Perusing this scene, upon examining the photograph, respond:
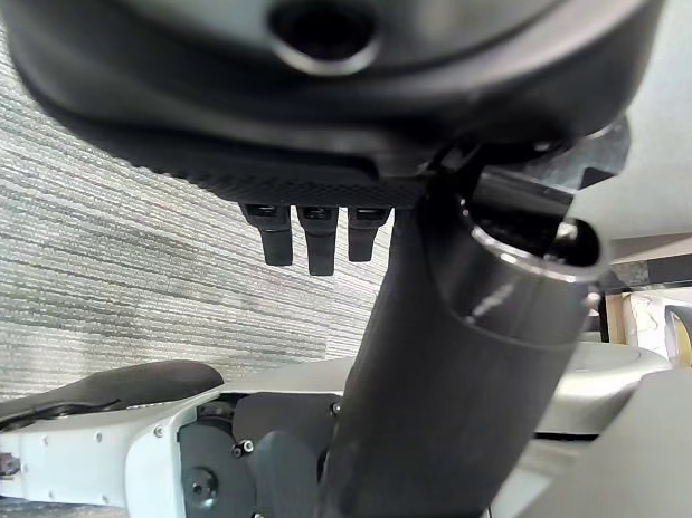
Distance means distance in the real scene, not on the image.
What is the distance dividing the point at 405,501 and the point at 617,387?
3.39 inches

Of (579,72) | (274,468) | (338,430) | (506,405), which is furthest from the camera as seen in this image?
(274,468)

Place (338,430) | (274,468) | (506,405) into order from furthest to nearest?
(274,468) > (338,430) > (506,405)

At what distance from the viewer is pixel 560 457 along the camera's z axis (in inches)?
3.67

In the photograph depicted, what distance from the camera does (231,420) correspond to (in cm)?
16.2

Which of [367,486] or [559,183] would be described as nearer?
[559,183]

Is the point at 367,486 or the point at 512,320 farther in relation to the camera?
the point at 367,486

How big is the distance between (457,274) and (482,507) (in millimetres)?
61

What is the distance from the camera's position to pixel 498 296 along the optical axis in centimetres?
6.1

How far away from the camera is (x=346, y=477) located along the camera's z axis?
0.296 feet

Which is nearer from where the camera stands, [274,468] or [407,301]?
[407,301]

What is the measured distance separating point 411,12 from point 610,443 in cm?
10.8

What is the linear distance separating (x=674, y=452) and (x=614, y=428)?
14 mm

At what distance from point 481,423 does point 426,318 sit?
0.026 m

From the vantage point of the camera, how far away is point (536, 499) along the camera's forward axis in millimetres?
78

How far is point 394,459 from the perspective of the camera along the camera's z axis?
8.1cm

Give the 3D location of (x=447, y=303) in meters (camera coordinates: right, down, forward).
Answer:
(0.020, 0.009, 0.066)

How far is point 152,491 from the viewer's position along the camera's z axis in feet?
0.539

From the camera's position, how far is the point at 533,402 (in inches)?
2.75

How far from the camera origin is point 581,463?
8.3cm

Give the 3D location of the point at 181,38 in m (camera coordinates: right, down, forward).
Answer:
(-0.021, -0.028, 0.045)

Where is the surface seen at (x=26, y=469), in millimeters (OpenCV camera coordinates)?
(-190, 125, 203)

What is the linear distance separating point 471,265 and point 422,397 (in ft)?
0.106
